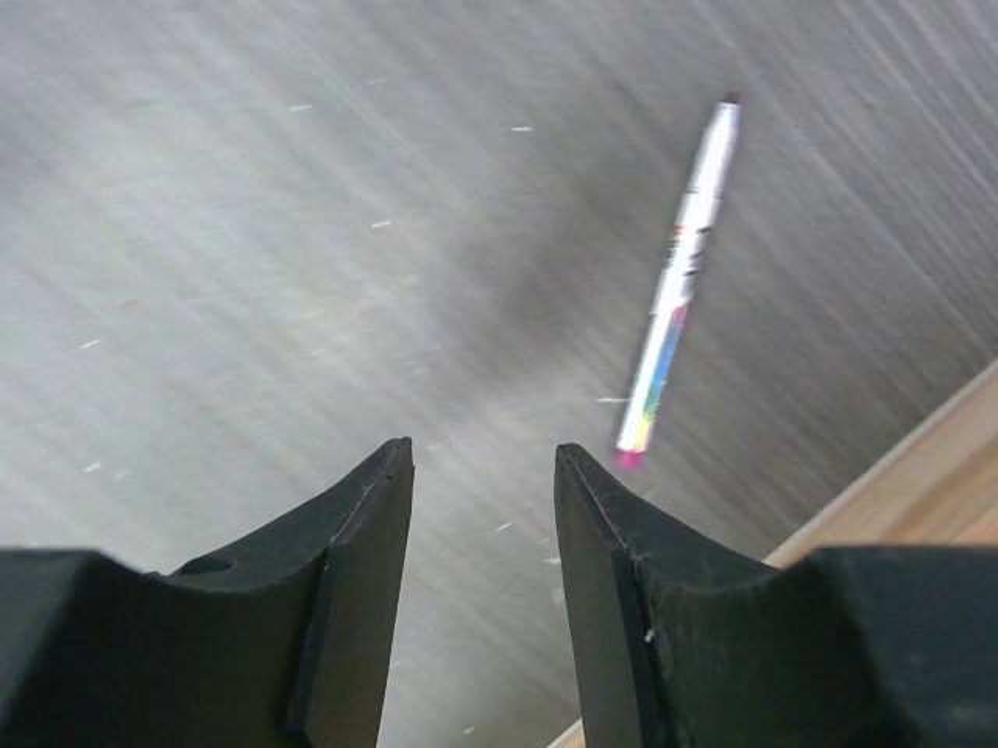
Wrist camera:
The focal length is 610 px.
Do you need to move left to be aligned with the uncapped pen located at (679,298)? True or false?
false
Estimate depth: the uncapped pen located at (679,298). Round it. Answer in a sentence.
The uncapped pen located at (679,298) sits 22 centimetres from the camera.
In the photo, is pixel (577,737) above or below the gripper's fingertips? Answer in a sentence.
In the photo, pixel (577,737) is below the gripper's fingertips.
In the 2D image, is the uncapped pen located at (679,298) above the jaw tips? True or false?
True.
